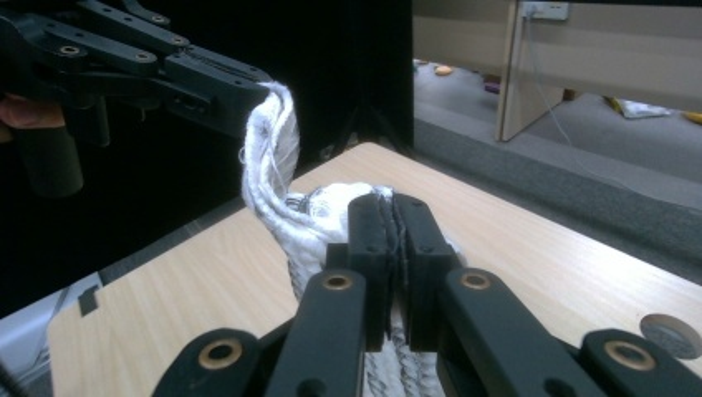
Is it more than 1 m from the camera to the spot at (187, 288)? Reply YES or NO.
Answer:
NO.
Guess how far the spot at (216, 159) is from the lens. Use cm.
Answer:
119.7 cm.
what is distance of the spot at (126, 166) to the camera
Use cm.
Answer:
103.2 cm.
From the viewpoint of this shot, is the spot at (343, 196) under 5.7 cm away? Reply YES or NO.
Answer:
NO.
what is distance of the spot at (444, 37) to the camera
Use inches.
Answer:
68.5 in.
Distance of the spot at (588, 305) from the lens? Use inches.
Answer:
15.5 in.
